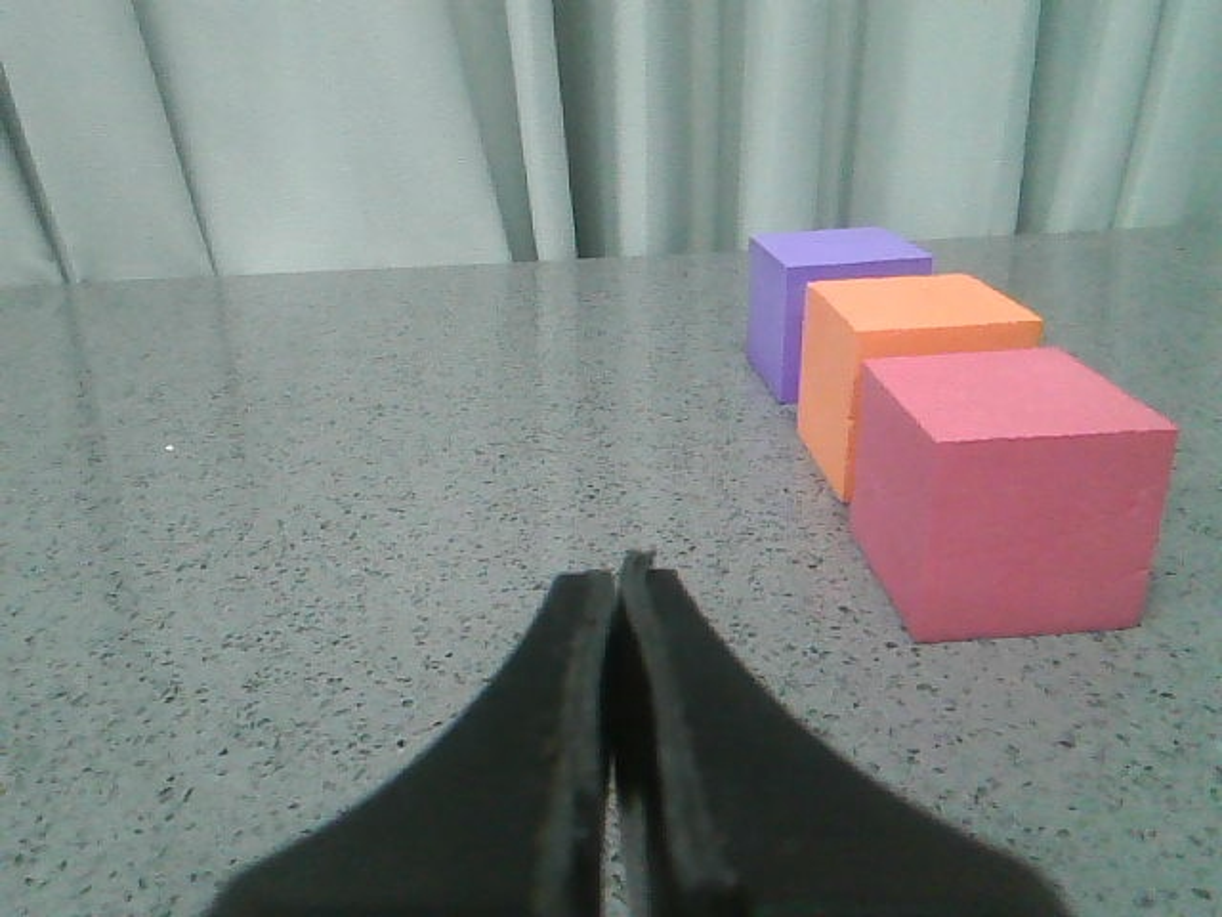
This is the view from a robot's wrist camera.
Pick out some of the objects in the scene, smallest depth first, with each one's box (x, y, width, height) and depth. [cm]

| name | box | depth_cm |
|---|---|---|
| pink block | [850, 348, 328, 294] | 23.0 |
| orange block | [798, 273, 245, 228] | 29.9 |
| purple block | [747, 227, 187, 176] | 37.7 |
| white curtain | [0, 0, 1222, 285] | 57.5 |

